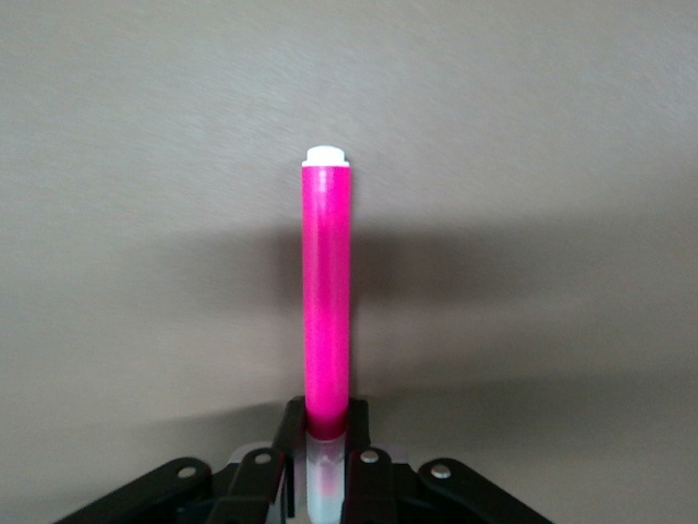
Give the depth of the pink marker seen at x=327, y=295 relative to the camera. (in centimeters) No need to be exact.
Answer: Estimated at 13 centimeters.
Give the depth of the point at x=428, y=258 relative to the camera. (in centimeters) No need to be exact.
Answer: Estimated at 15 centimeters.
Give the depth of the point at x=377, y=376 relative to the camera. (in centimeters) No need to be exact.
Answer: Estimated at 16 centimeters.
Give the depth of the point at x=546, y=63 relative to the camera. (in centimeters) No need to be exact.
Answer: Estimated at 14 centimeters.
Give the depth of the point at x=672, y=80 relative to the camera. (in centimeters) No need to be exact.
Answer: Estimated at 14 centimeters.
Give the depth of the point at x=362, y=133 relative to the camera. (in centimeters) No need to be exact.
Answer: Estimated at 14 centimeters.
